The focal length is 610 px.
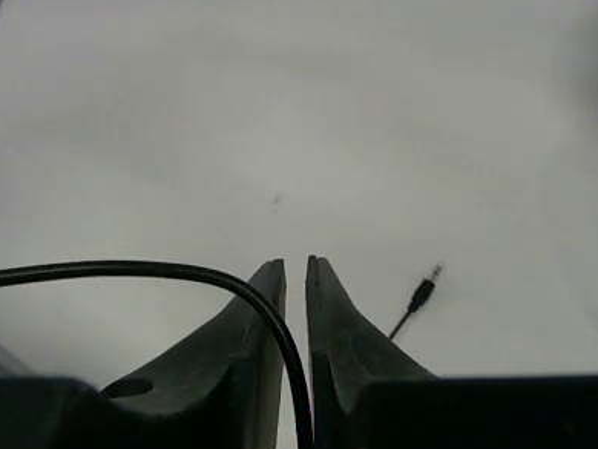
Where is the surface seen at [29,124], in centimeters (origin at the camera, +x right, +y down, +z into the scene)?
(-25.0, -9.3, 56.4)

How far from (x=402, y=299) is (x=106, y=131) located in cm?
30.0

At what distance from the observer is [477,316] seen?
33.1 cm

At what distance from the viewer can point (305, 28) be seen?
1.461ft

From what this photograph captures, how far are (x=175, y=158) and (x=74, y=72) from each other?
0.168 metres

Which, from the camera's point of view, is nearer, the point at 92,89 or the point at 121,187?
the point at 121,187

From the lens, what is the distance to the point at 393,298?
356 mm

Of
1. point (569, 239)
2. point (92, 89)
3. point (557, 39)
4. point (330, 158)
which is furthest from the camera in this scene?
point (92, 89)

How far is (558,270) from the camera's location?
0.318 meters

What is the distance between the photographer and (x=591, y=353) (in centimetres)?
30.1

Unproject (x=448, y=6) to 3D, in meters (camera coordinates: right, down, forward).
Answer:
(0.100, -0.146, 0.394)

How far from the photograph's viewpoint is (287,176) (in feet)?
1.359

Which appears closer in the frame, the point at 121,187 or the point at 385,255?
the point at 385,255

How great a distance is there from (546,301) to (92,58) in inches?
17.28

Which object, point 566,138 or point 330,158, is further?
point 330,158

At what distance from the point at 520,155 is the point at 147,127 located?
0.960 feet

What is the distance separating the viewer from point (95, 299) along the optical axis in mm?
462

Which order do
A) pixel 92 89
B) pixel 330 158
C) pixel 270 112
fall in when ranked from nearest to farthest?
pixel 330 158 < pixel 270 112 < pixel 92 89

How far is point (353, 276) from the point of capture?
1.218 feet

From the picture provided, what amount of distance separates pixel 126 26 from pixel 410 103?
29.3 cm

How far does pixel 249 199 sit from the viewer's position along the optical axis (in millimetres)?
424

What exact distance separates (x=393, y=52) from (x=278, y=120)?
0.093 m

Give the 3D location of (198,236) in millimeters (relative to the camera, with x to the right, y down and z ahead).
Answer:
(-71, 8, 435)
